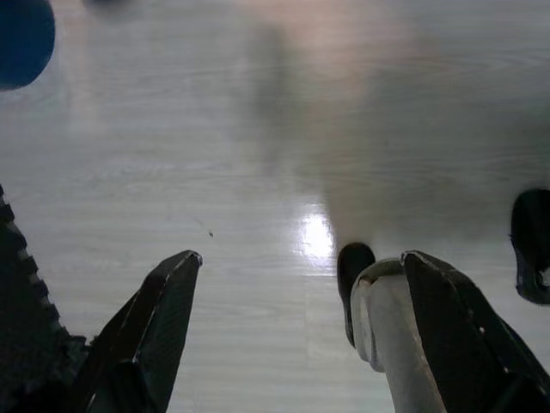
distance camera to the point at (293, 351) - 26.4 inches
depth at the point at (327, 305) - 25.1 inches
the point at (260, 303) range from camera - 26.9 inches
